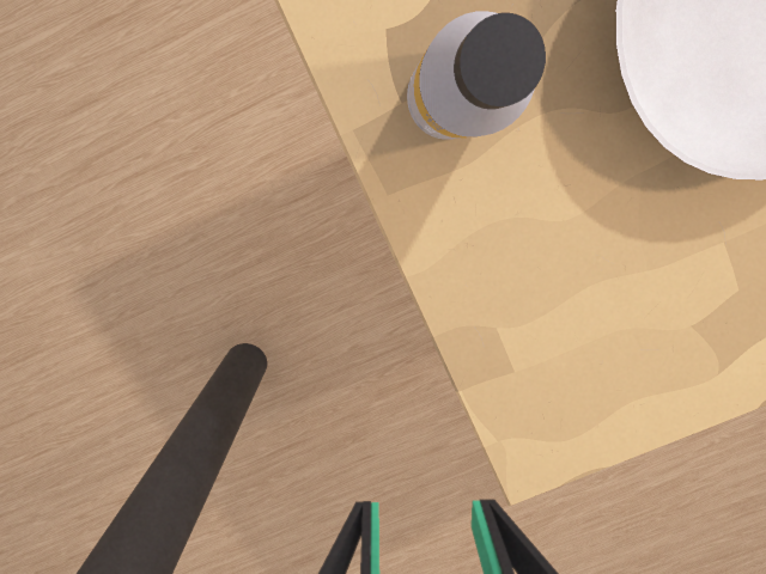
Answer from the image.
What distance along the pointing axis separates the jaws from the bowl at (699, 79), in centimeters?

20.5 centimeters

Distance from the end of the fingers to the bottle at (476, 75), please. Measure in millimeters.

141 millimeters

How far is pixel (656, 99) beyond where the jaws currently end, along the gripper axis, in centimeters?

19.5 centimeters

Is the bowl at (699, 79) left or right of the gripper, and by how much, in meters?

0.177 meters right

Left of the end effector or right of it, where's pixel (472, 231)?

Right

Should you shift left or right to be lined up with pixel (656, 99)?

Right

